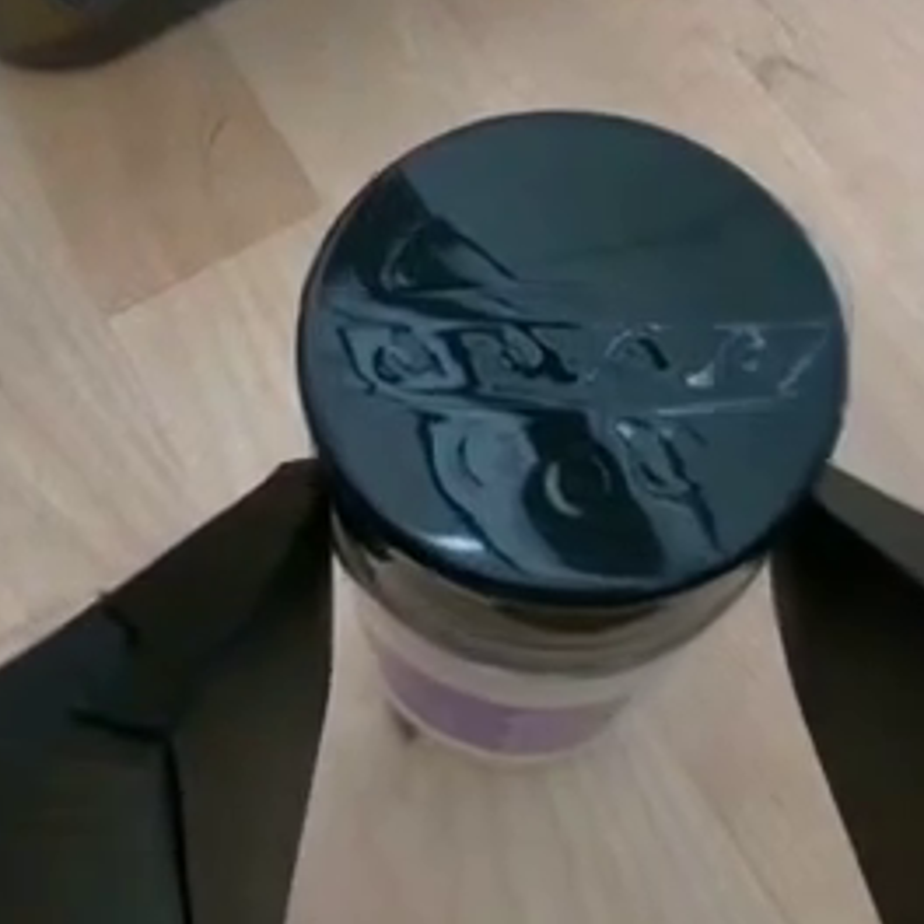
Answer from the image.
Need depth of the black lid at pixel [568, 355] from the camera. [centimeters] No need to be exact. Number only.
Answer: 9
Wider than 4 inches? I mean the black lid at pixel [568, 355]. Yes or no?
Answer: no
